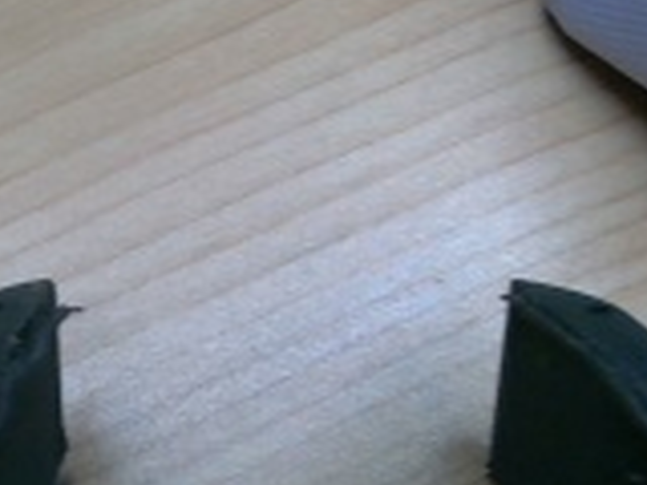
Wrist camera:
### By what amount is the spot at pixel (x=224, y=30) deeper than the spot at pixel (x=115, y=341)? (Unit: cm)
approx. 3.5 cm

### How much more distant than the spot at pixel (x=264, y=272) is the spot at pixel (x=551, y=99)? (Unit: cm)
approx. 2.5 cm

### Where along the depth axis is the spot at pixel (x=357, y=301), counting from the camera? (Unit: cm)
approx. 12.2 cm

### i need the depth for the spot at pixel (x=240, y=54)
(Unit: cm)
approx. 14.6 cm

